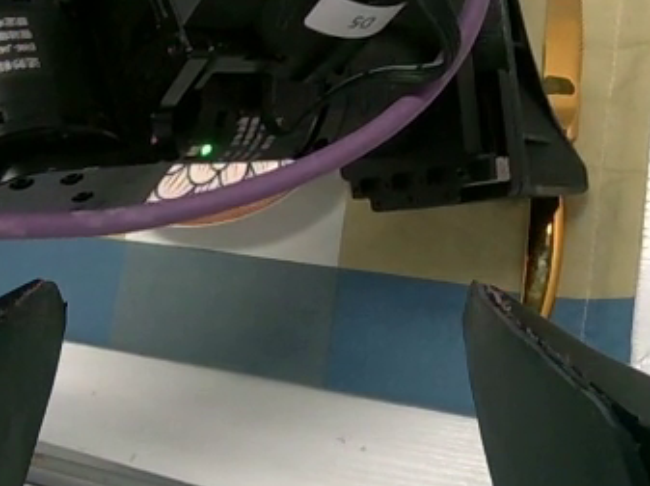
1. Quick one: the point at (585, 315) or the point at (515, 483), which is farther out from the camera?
point at (585, 315)
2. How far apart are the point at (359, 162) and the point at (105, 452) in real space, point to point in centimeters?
24.8
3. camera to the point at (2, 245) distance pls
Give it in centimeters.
48.7
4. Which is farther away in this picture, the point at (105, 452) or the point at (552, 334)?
point at (105, 452)
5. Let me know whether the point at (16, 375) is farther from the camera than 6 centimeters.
Yes.
